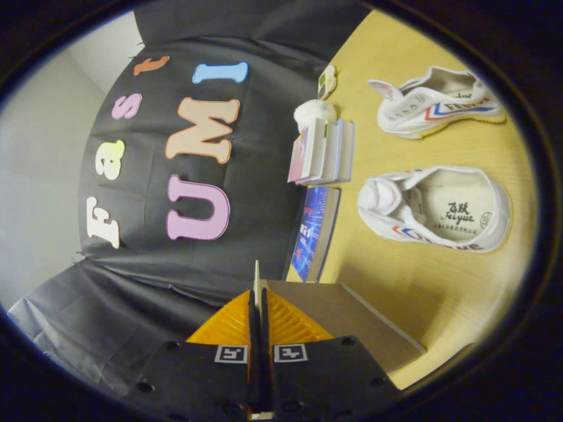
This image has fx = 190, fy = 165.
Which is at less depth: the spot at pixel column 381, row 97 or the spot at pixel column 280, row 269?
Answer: The spot at pixel column 381, row 97.
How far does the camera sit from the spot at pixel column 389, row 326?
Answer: 18.2 cm.
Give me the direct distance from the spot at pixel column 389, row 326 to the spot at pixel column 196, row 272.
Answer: 89.7 cm.
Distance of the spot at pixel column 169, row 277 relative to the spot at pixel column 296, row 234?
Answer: 70.6 cm.
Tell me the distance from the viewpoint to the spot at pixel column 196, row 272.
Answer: 84.7 cm.
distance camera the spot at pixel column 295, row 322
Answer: 9.1 cm.
